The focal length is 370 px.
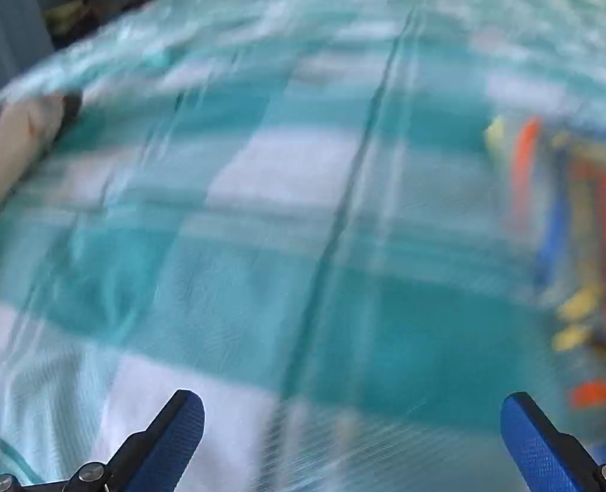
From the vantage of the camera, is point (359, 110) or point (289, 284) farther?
point (359, 110)

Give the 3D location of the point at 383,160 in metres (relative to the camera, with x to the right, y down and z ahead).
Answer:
(0.046, -0.051, 0.208)

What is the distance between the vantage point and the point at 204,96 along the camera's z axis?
11.67 inches

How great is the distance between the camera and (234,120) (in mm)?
261

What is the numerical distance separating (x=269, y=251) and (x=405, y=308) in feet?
0.222

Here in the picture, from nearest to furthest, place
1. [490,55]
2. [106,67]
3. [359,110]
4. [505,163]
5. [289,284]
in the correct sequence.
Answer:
[289,284], [505,163], [359,110], [490,55], [106,67]

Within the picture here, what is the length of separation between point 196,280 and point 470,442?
134mm

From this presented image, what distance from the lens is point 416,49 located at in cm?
33.9

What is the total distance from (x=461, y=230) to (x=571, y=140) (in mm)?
150

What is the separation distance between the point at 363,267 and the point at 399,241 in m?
0.024

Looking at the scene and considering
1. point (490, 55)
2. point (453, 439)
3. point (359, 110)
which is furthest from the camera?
point (490, 55)

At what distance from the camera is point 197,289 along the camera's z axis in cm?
16.2

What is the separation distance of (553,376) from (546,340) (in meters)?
0.017

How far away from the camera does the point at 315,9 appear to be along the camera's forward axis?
52.5 centimetres

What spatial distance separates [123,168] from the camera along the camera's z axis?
9.73 inches

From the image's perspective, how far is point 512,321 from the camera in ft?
0.434

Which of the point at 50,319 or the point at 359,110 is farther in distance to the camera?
the point at 359,110

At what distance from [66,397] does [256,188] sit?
14.7cm

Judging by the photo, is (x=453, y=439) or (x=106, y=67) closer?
(x=453, y=439)

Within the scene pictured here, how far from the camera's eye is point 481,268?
15.2 cm

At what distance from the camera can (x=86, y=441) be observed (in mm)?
118

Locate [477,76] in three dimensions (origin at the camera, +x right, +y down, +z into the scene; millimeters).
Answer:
(154, -162, 286)

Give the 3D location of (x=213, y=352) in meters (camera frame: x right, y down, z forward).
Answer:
(-0.037, 0.041, 0.140)
